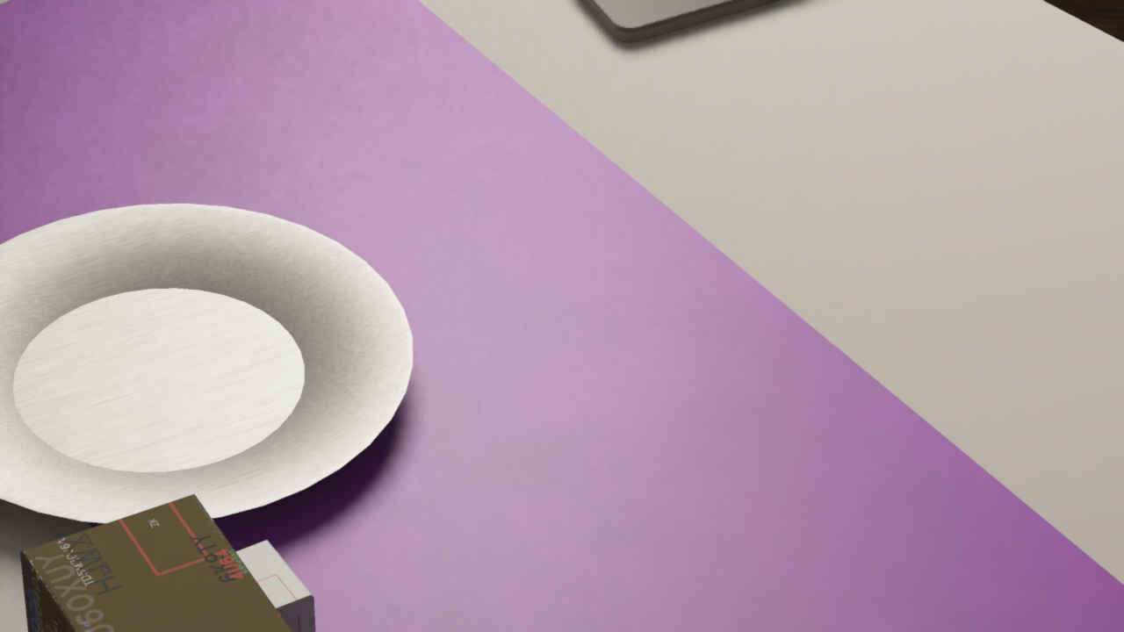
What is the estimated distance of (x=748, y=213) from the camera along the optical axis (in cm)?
195.5

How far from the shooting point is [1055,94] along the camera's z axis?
79.73 inches

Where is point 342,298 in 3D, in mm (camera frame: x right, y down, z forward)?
(-93, -7, 1887)

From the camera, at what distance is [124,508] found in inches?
70.04

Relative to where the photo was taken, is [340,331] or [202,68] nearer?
[340,331]

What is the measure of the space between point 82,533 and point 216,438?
30.2 centimetres

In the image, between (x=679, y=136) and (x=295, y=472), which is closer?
(x=295, y=472)

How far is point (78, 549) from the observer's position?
4.990ft

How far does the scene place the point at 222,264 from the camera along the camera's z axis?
75.20 inches

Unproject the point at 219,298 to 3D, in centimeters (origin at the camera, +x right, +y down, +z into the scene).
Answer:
(-14.5, -0.7, 190.0)

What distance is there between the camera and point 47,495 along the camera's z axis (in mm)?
1785

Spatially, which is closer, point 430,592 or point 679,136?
point 430,592

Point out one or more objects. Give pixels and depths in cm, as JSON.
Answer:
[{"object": "plate", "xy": [188, 360], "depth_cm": 186.7}]

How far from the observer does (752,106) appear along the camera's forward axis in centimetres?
201.8

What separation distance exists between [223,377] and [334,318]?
5.5cm

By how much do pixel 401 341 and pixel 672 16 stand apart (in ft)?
0.901

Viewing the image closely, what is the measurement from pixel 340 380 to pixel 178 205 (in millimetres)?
135

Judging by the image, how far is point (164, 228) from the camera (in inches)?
75.74
